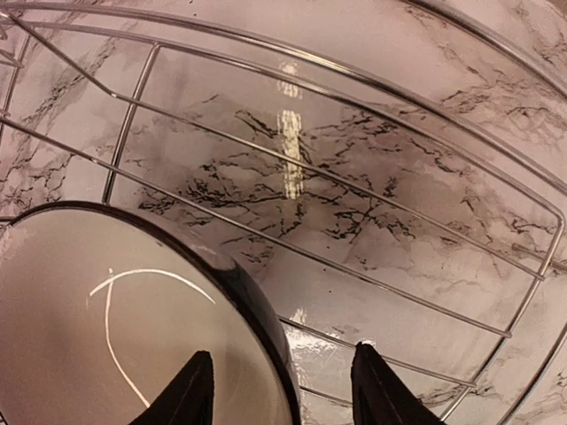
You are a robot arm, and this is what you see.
Prompt: Depth estimate for point [214, 96], please.
Response: 136 mm.

Prompt: In this photo, does point [365, 166] lie less than 180 mm from the point the shot was taken from?
Response: Yes.

Prompt: Compute the depth of point [314, 37] in camera coordinates.
Response: 125 mm.

Prompt: Camera distance of point [326, 339]?
Response: 143 mm.

Prompt: At what distance from the camera does point [135, 116] appear?
Response: 144 mm.

Prompt: What distance is point [141, 156] from the camera at?
Response: 146 mm.

Prompt: What's the camera depth reading for point [299, 343]?
Response: 145 mm.

